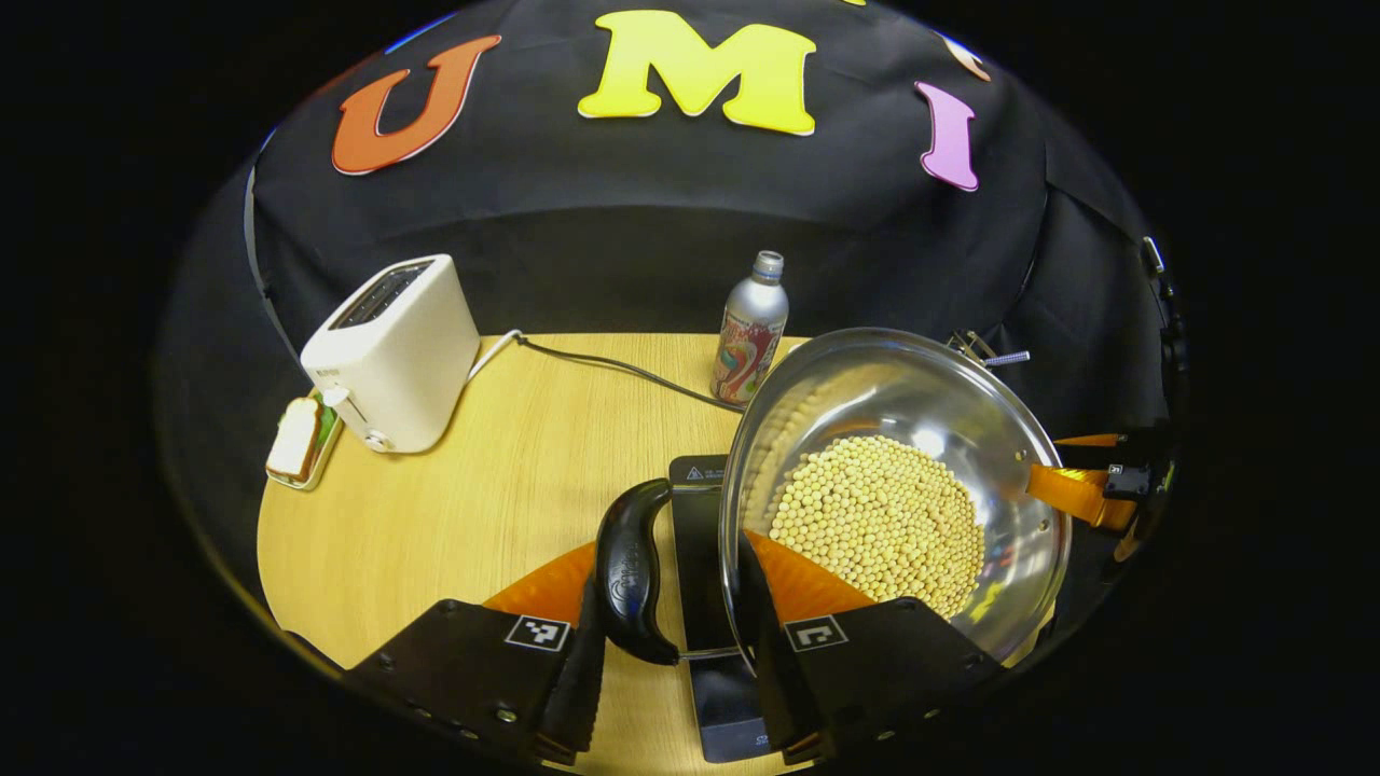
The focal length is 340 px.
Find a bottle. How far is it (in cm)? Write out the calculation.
Position in the image: (755, 310)
Opposite edges: (723, 319), (780, 334)
Size in pixels = √((780 − 723)² + (334 − 319)²) = 59 px
Physical size ≈ 5.7 cm
Distance from the camera = focal length × physical size ÷ size in pixels = 340 × 5.7 ÷ 59 = 32.8 cm
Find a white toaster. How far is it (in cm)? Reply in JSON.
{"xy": [395, 332], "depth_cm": 21.2}
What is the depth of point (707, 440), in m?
0.36
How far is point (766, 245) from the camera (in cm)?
52.3
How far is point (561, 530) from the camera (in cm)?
26.5
